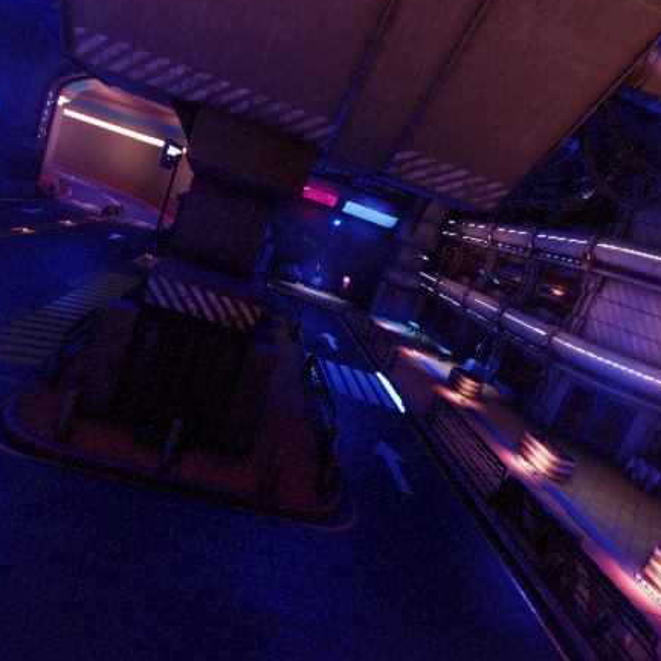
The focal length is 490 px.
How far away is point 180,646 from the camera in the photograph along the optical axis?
7.03m

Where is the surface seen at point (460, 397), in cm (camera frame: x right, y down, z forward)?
(617, 312, 2415)

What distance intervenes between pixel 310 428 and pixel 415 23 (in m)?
10.8

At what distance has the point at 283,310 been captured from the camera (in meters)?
28.0

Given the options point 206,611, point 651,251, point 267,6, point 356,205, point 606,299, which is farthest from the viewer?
point 356,205

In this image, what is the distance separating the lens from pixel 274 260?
40.7m

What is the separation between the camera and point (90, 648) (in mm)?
6512

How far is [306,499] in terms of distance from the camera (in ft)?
36.8

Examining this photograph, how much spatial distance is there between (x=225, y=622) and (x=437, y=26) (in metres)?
10.3

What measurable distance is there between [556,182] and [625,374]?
912 centimetres

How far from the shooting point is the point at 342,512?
1167 cm

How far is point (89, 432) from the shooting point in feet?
34.4

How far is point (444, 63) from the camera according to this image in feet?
28.8

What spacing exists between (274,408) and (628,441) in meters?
16.8

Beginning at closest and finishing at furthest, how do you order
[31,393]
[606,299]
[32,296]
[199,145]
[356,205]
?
[199,145] < [31,393] < [32,296] < [606,299] < [356,205]

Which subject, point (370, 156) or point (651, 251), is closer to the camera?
point (370, 156)

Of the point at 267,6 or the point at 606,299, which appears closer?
the point at 267,6

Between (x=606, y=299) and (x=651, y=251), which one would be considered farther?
(x=606, y=299)

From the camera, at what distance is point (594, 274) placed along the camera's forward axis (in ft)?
76.6

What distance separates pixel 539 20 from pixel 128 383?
1082cm

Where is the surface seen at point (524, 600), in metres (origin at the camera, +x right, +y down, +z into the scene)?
(4.09, 5.70, 11.11)

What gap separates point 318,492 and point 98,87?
162ft

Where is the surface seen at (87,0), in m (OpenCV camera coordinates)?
(-4.55, -6.18, 8.47)
